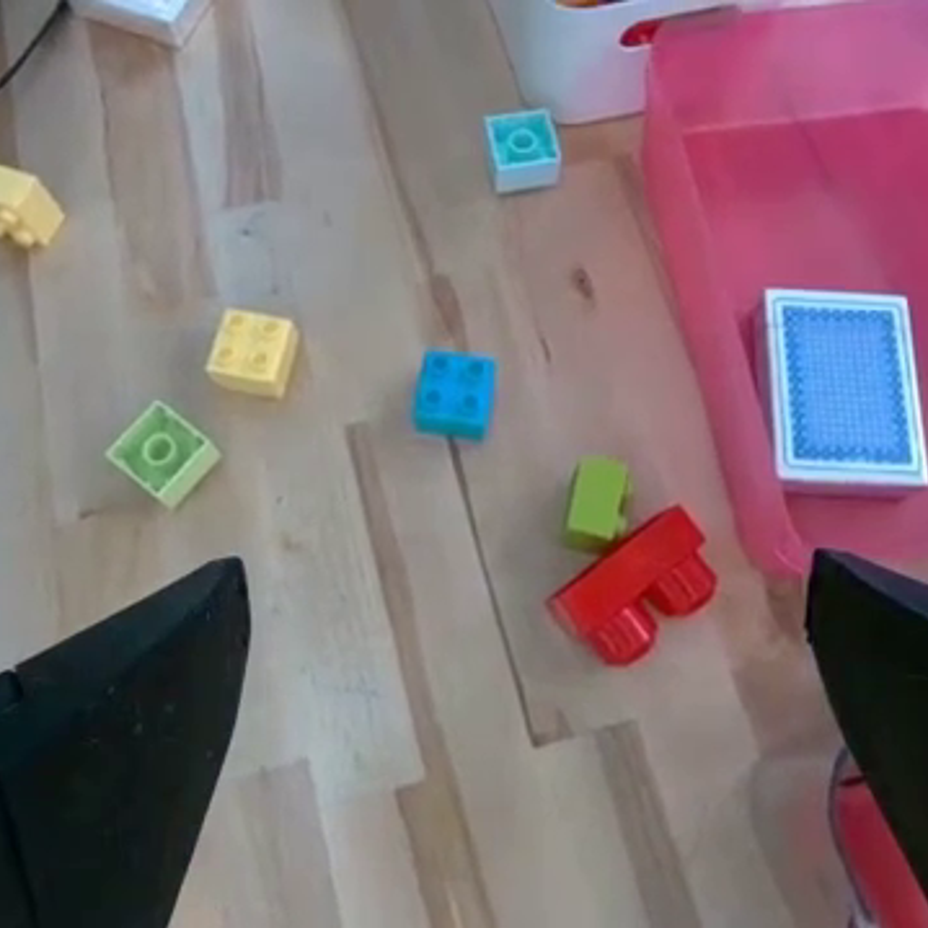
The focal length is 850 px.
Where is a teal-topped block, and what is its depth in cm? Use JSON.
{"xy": [520, 140], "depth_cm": 41.0}
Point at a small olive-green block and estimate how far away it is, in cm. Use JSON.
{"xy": [603, 489], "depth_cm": 34.0}
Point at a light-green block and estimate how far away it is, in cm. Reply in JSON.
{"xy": [166, 453], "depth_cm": 36.1}
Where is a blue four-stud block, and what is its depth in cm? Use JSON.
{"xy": [458, 373], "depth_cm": 36.7}
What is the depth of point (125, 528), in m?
0.365
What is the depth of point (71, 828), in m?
0.066
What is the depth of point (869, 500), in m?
0.371
